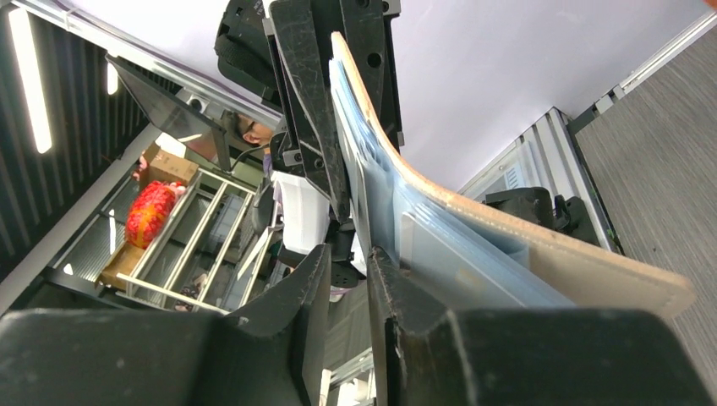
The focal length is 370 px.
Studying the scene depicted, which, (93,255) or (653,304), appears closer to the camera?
(653,304)

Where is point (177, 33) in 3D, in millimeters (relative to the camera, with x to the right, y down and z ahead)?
(-311, -308, 640)

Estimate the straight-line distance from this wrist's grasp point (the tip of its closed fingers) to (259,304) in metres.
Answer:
0.068

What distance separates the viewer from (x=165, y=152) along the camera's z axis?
4.047 meters

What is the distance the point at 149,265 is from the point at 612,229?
3.900m

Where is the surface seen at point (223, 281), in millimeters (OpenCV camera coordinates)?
(-1346, 760, 3767)

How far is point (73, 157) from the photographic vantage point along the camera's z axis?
3.425 m

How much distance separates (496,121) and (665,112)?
0.268 meters

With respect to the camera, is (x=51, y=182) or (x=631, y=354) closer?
(x=631, y=354)

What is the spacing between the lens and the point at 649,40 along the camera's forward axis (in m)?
0.540

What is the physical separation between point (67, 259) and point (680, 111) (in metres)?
4.516

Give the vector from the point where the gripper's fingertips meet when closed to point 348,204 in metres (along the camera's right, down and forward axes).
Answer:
(0.001, -0.020, 0.015)

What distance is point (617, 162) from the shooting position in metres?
0.475

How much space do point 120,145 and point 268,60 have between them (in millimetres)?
4671

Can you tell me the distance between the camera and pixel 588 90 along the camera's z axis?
61.0 centimetres

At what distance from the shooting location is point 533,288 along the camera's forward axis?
86mm

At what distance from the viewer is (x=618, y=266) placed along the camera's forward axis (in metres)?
0.082

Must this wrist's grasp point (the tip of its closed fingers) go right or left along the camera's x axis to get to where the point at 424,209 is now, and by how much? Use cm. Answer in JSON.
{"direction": "right", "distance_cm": 2.3}

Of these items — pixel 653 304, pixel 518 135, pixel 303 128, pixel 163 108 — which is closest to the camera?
pixel 653 304

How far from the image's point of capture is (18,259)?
324.9 centimetres

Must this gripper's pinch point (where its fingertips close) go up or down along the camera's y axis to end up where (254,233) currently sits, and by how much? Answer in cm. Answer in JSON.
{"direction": "down", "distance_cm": 3.0}

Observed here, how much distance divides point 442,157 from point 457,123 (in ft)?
0.286

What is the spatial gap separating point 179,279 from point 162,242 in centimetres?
41.8

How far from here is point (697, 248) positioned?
35.2cm

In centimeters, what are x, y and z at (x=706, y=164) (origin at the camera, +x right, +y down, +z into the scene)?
(36.7, -4.5, 37.7)

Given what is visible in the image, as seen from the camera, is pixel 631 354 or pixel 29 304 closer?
pixel 631 354

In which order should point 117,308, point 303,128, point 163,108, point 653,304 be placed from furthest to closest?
point 117,308
point 163,108
point 303,128
point 653,304
